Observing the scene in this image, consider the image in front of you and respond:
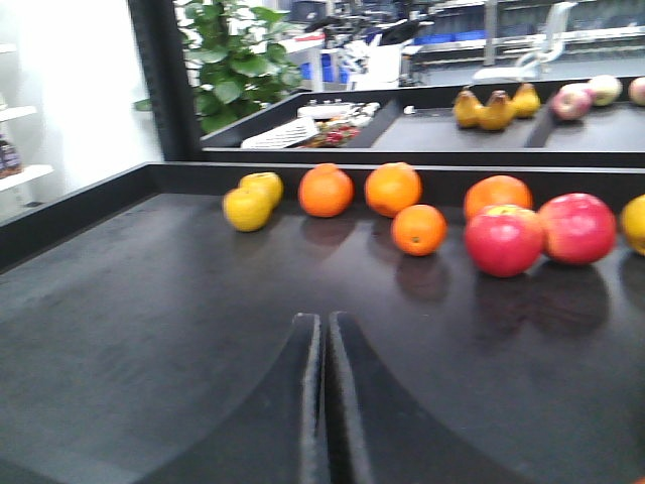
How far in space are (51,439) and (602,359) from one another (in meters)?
0.540

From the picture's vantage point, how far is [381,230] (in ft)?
2.794

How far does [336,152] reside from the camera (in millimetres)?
1075

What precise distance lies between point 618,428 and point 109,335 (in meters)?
0.563

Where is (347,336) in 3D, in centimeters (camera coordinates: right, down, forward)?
(0.6, 2.3, 10.5)

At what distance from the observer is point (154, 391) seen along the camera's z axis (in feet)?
1.741

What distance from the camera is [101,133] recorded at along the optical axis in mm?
2642

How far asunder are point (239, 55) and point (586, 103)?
180.2 centimetres

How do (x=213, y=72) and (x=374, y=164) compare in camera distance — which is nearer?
(x=374, y=164)

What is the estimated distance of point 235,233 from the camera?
90.7cm

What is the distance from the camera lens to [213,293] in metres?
0.709

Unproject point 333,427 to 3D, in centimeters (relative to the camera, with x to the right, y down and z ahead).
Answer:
(0.3, 4.1, 10.4)

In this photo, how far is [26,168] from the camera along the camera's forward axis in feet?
8.706

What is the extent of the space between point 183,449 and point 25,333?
344 mm

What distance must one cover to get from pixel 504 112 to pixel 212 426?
1.124 meters

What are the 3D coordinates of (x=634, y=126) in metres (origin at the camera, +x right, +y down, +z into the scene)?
(0.767, -0.246, 1.223)

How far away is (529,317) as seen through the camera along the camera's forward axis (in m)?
0.578

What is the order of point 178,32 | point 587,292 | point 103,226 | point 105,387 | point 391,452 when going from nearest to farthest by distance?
point 391,452, point 105,387, point 587,292, point 103,226, point 178,32

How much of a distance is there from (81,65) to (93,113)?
9.45 inches

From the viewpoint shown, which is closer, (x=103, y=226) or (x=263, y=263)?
(x=263, y=263)

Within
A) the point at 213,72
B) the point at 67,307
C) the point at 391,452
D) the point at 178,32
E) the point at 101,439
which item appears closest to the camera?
the point at 391,452

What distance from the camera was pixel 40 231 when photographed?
3.032 feet

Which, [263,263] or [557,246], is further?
[263,263]
